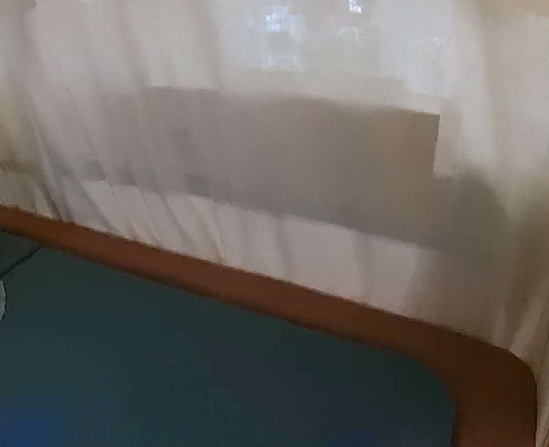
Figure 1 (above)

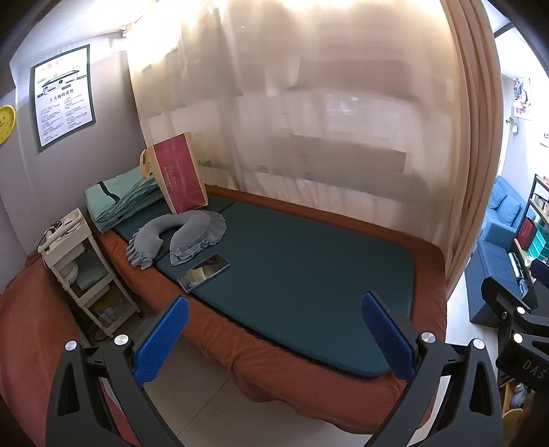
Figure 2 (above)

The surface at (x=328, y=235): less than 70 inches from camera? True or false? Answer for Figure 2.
true
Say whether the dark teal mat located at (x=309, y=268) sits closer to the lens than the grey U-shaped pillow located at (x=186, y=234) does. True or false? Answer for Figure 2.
true
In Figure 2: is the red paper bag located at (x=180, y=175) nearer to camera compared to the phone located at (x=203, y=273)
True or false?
false
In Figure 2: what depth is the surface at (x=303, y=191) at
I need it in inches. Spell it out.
thirty-five inches
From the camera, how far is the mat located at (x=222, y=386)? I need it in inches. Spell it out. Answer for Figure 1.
twenty inches
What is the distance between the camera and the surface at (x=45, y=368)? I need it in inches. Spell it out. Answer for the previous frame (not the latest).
twenty inches
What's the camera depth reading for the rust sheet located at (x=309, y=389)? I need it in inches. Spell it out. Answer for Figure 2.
fourteen inches
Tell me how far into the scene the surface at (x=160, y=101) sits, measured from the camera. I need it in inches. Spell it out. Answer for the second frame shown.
thirty-eight inches
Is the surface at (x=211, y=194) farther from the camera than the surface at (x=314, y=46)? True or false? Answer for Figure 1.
true
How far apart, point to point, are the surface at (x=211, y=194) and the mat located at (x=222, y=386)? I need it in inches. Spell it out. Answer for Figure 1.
twelve inches
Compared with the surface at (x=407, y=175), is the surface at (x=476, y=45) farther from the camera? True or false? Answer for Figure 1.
false
